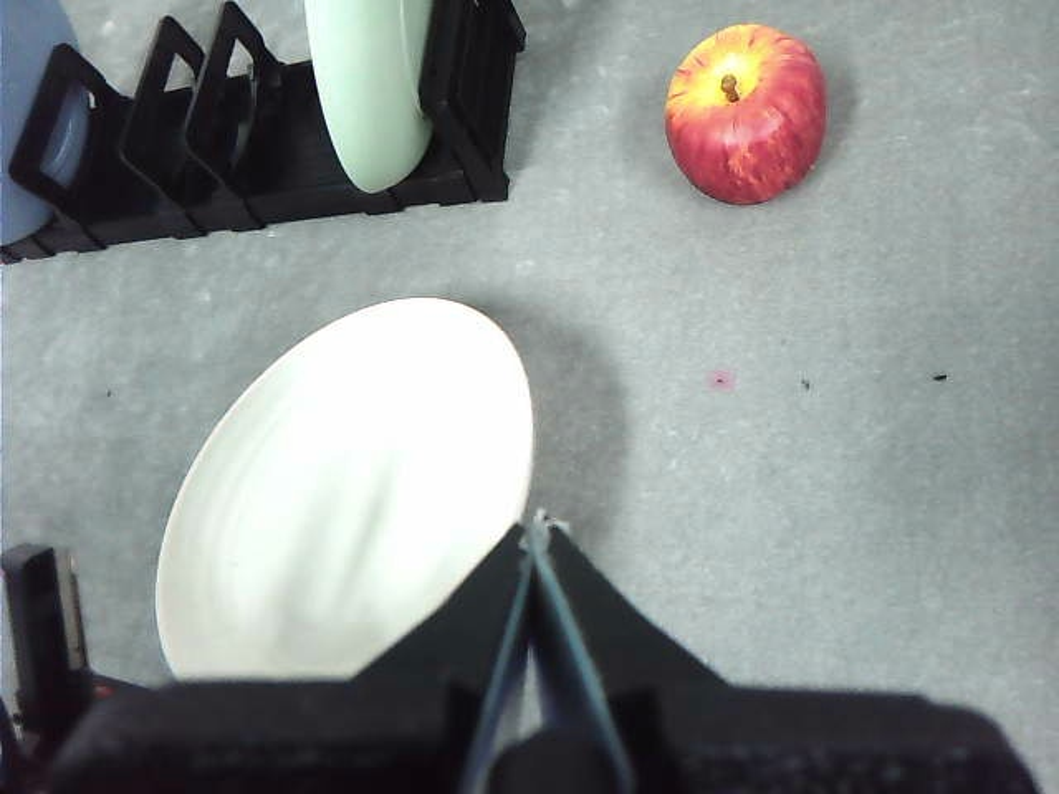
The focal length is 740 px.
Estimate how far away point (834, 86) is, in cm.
37.9
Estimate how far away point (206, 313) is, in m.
0.47
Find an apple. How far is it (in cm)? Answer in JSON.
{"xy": [745, 111], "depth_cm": 31.9}
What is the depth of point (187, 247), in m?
0.50
